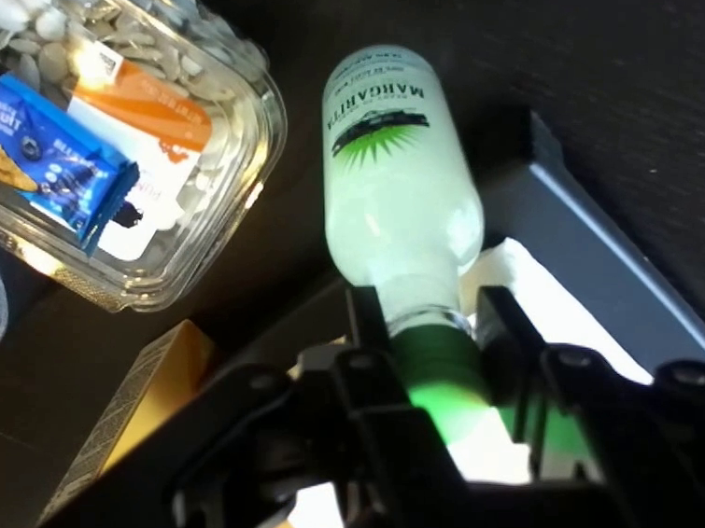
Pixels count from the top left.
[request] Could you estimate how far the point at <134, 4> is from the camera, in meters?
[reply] 0.239 m
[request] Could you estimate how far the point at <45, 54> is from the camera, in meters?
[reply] 0.245 m
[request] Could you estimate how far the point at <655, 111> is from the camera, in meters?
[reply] 0.292 m
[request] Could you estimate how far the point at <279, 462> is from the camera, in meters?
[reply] 0.118 m
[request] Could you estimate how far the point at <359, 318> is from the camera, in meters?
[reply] 0.149 m
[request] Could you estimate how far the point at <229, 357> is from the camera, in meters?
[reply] 0.389 m
